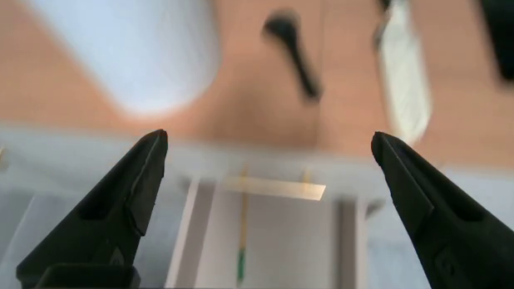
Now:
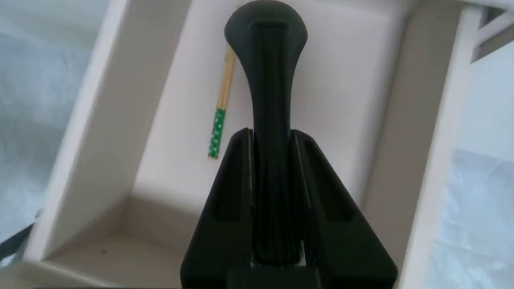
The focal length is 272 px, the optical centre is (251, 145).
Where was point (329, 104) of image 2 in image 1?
[307, 238]
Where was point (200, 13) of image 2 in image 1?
[220, 190]
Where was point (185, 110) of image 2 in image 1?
[217, 253]
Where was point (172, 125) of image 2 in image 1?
[210, 265]
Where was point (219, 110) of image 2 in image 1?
[239, 251]
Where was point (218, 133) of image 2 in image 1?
[240, 266]
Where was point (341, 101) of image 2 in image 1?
[313, 235]
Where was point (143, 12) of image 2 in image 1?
[196, 208]
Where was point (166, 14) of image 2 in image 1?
[205, 200]
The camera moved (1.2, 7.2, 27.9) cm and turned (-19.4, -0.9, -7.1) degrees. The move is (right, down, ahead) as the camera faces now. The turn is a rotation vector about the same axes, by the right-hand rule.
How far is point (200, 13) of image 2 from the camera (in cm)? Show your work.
Same point in image 1: (220, 190)
Lens distortion: small
With the camera's turn undone = (220, 190) rotated by (19.4, 0.9, 7.1) degrees = (225, 93)
Disparity in y = 93 − 13 = 80 px
Pixels from centre = 93 − 145 = -52 px
Depth = (focal length × move down − pixels from centre × move ahead) ÷ disparity = (272 × 7.2 − (-52) × 27.9) ÷ 80 = (1958.4 − (-1450.8)) ÷ 80 = 3409.2 ÷ 80 = 42.6 cm
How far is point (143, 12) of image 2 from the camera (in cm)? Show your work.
Same point in image 1: (196, 208)
Lens distortion: small
With the camera's turn undone = (196, 208) rotated by (19.4, 0.9, 7.1) degrees = (200, 108)
Disparity in y = 108 − 12 = 96 px
Pixels from centre = 108 − 145 = -37 px
Depth = (focal length × move down − pixels from centre × move ahead) ÷ disparity = (272 × 7.2 − (-37) × 27.9) ÷ 96 = (1958.4 − (-1032.3)) ÷ 96 = 2990.7 ÷ 96 = 31.2 cm
